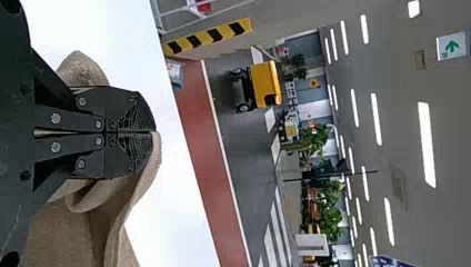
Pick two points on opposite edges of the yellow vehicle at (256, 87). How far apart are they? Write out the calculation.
True size ≈ 69.3 cm
Edges: (252, 66), (261, 107)
Size in pixels = √((261 − 252)² + (107 − 66)²) = 42 px
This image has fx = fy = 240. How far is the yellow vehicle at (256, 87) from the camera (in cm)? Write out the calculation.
Depth = focal length × true size ÷ size in pixels = 240 × 69.3 ÷ 42 = 396.0 cm
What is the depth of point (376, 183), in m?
6.862
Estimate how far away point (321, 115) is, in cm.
1055.9
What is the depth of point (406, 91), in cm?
387.1
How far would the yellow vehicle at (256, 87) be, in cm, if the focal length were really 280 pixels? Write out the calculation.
Depth = focal length × true size ÷ size in pixels = 280 × 69.3 ÷ 42 = 462.0 cm
